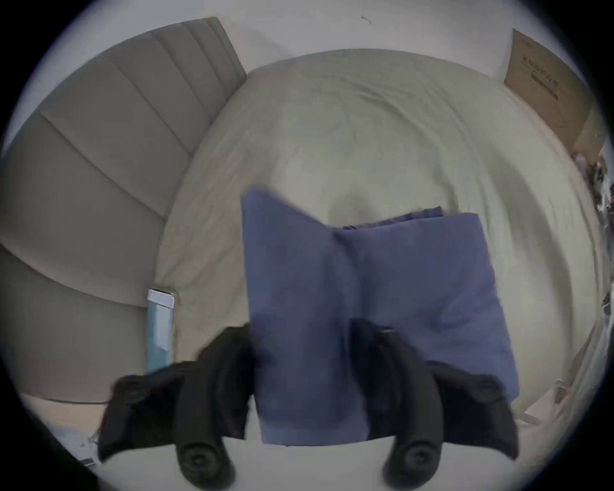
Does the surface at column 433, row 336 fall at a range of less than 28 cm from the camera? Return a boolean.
true

